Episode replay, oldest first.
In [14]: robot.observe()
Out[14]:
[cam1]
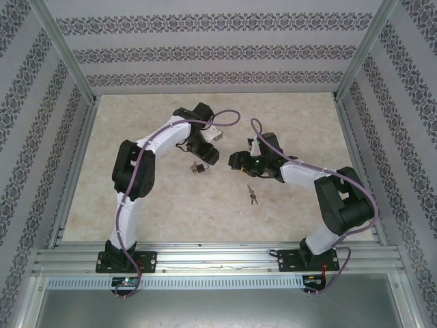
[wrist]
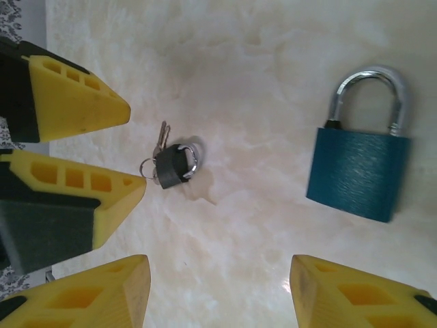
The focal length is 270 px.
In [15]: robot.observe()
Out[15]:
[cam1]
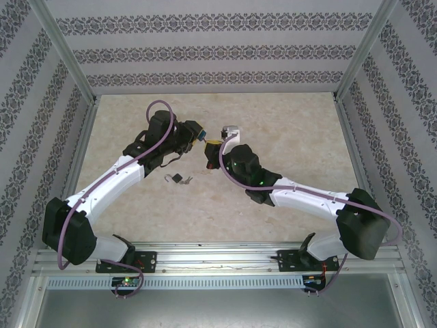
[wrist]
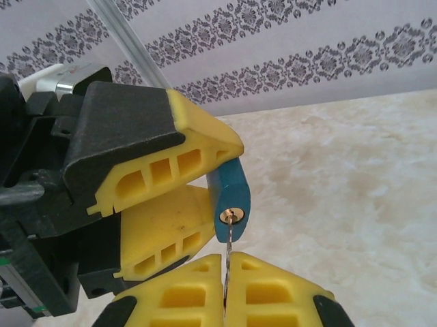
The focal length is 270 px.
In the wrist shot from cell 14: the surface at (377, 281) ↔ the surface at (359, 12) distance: 11 centimeters
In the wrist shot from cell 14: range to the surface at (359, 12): 12 centimeters
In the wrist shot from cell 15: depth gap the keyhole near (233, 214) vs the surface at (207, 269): 3 centimeters
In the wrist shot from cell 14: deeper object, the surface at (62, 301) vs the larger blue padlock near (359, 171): the larger blue padlock near (359, 171)
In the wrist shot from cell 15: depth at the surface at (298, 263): 33 centimeters
